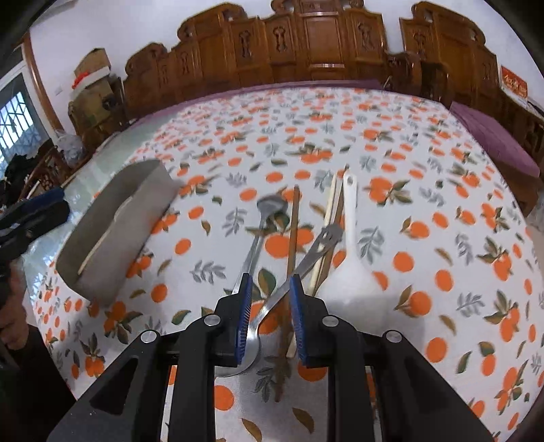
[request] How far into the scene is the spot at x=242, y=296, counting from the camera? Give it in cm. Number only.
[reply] 9.7
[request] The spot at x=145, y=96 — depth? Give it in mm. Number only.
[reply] 1290
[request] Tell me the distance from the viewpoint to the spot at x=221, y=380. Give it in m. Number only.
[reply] 0.124
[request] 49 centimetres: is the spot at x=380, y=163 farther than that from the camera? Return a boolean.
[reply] false
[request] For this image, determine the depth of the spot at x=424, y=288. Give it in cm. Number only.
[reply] 13.5
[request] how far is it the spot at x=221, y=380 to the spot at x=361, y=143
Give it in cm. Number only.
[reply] 33.3
